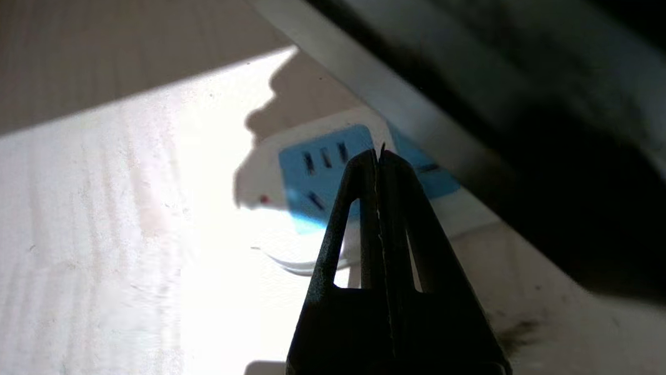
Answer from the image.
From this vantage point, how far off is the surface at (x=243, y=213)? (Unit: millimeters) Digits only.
178
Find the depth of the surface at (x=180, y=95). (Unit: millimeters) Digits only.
205
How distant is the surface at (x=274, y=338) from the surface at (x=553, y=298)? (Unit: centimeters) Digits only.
10.5
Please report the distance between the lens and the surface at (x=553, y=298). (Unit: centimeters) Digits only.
14.5
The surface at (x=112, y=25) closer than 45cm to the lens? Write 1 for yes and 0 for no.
1
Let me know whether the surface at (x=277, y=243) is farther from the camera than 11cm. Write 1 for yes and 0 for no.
1
